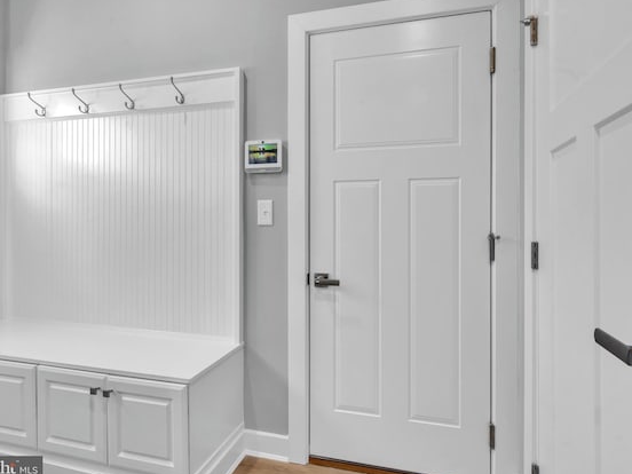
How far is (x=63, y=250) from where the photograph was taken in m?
2.21

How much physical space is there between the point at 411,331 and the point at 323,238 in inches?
23.8

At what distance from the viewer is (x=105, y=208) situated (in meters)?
2.13

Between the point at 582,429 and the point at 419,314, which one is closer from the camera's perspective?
the point at 582,429

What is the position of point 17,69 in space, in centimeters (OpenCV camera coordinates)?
(-188, -106, 236)

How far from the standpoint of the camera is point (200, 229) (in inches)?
76.8

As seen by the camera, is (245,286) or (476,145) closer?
(476,145)

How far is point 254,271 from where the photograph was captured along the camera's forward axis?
189cm

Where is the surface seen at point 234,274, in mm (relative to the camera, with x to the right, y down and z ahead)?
(-420, 193, 1881)

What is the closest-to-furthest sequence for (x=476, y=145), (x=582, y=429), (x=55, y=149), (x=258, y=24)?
(x=582, y=429) → (x=476, y=145) → (x=258, y=24) → (x=55, y=149)

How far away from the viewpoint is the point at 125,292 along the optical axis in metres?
2.09

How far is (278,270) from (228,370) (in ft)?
1.76

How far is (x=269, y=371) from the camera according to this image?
1849 millimetres

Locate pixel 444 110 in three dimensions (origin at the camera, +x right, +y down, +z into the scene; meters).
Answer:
(0.58, -0.57, 1.60)

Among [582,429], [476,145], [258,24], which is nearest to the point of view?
[582,429]

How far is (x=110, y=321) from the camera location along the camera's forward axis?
212 cm

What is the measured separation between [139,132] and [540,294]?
2097mm

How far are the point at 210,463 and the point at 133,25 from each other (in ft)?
7.62

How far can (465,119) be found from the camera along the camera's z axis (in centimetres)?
157

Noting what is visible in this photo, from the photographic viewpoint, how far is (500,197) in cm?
152

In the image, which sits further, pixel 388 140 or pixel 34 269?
pixel 34 269

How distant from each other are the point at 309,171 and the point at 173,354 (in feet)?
3.62

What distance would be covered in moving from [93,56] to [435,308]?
2.38 metres
